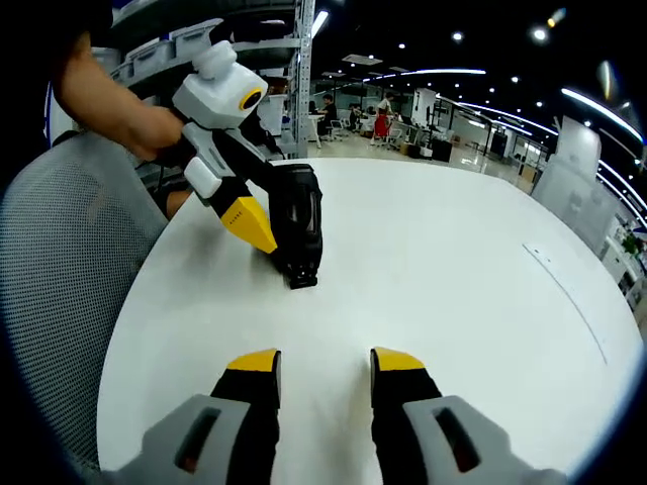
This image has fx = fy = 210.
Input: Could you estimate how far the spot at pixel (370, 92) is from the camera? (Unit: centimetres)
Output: 479.4cm
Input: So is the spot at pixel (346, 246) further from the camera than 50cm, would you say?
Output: no
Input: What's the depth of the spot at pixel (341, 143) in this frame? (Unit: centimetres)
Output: 421.2cm
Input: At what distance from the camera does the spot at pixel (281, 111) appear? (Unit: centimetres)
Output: 101.6cm
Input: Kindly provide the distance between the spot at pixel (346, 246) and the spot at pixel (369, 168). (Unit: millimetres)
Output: 326mm
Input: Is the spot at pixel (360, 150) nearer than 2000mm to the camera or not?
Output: no
